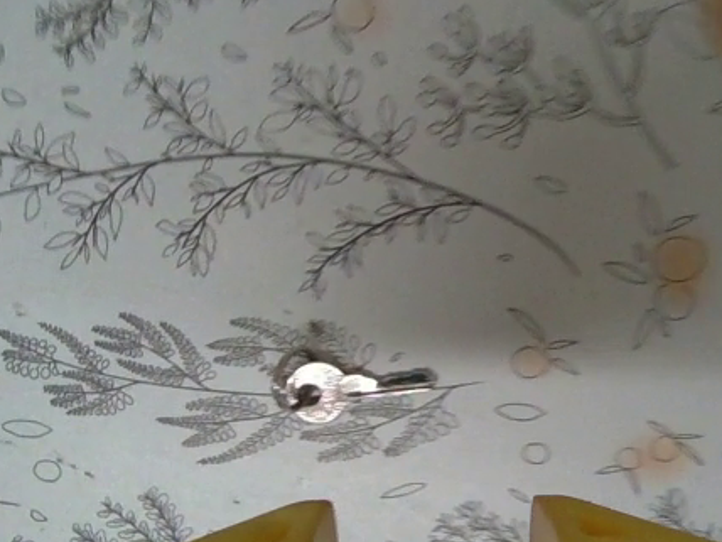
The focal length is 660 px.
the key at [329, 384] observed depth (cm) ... 16
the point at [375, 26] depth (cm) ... 15
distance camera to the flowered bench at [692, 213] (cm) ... 15
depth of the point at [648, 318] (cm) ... 15
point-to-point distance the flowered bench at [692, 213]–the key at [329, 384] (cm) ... 9
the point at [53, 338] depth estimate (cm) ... 16
